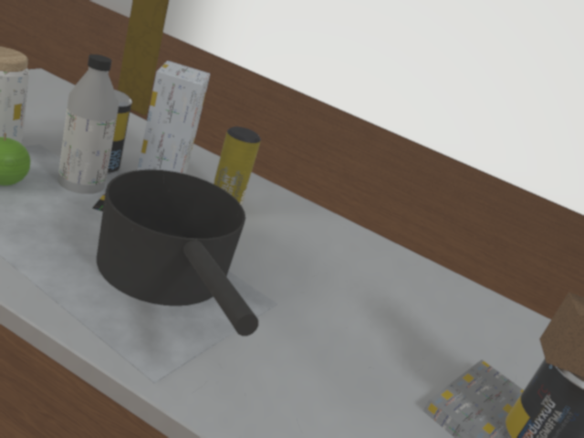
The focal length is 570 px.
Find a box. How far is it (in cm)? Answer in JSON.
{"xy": [172, 118], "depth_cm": 84.6}
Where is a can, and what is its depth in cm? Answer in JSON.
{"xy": [237, 161], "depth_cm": 86.6}
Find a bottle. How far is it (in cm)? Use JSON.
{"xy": [88, 130], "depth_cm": 79.0}
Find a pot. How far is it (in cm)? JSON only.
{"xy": [166, 257], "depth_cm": 63.7}
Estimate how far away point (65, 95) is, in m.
1.152
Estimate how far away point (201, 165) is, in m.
1.052
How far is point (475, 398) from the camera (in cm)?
66.8
